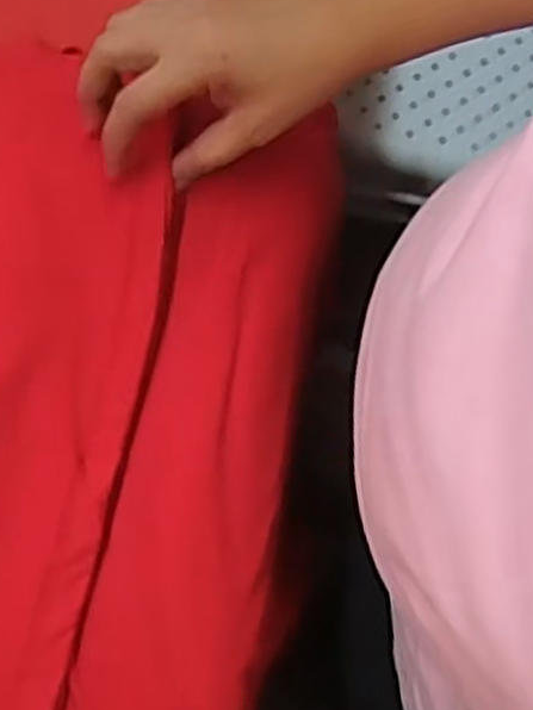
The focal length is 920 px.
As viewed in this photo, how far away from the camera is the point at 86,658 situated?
474 mm

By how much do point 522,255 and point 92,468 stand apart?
0.27 meters

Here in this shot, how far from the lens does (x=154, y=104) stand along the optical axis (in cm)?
47.1

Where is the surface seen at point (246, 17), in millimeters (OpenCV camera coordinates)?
(-11, -176, 469)

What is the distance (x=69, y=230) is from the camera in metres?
0.51

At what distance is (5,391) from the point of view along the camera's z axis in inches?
19.15

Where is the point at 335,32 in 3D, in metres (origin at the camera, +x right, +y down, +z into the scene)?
(0.034, -0.166, 0.469)

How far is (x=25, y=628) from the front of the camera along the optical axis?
46.6cm

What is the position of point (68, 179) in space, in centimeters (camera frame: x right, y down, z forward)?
(-11.6, -10.3, 51.8)

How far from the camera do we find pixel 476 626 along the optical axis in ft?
1.03

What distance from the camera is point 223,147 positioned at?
49.6 centimetres

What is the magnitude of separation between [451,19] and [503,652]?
0.32 m

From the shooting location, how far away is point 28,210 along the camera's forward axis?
0.51 metres

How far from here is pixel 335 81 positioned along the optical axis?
19.07 inches
